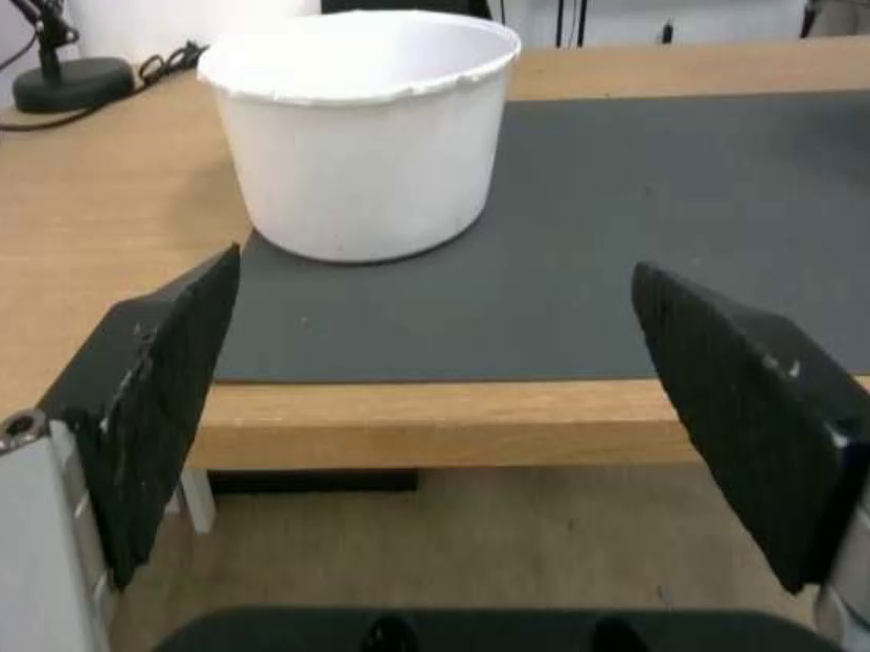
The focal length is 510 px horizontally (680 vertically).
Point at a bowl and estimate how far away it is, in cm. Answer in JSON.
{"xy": [364, 135], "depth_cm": 29.5}
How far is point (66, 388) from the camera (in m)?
0.082
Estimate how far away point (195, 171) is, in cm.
48.9
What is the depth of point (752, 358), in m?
0.087
